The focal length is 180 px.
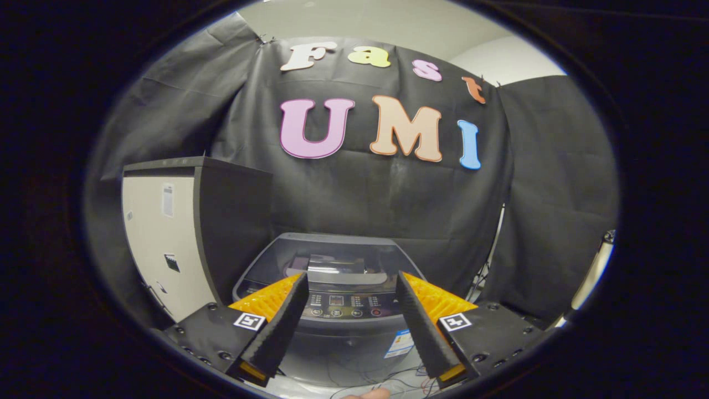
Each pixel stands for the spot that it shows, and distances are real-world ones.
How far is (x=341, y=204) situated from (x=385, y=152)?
20.5 cm

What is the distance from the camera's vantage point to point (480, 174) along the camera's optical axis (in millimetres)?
500

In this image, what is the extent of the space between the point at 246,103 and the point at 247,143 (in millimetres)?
180

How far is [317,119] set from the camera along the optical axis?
0.457 metres

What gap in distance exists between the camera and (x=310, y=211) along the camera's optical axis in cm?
48.4

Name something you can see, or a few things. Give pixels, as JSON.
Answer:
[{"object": "washing machine", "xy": [337, 310]}]

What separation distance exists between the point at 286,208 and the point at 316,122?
0.292 metres

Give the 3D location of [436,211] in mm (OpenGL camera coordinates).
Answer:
(231, -16, -510)

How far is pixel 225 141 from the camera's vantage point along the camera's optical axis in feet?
1.437

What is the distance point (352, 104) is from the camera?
455 mm

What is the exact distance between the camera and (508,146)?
47.1 centimetres

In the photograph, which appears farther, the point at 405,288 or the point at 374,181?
the point at 374,181

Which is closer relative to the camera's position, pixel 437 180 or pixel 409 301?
pixel 409 301

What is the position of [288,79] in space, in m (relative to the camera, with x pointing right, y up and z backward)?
(-0.238, 0.493, -0.430)

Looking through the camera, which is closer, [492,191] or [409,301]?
[409,301]

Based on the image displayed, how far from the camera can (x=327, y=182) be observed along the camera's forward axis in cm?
48.0

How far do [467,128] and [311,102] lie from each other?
1.689 ft

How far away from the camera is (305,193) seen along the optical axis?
477mm
